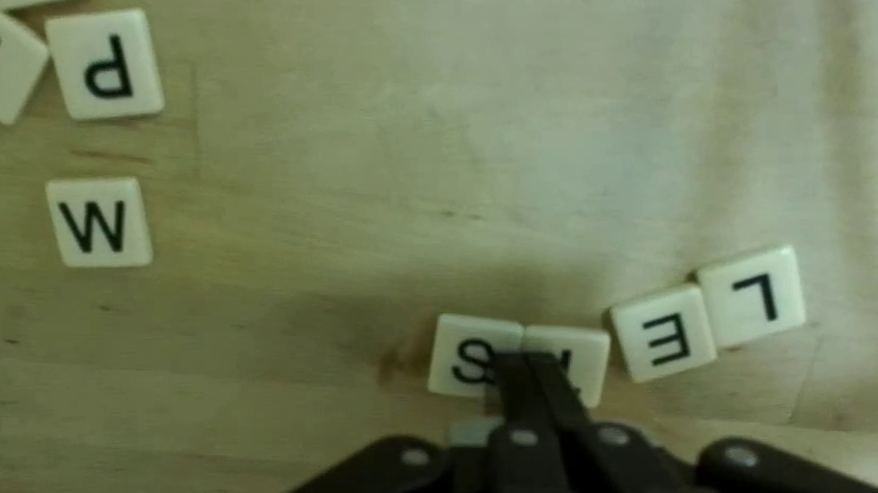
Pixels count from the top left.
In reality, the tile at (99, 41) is 19 millimeters wide.
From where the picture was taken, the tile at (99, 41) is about 144 millimeters away.
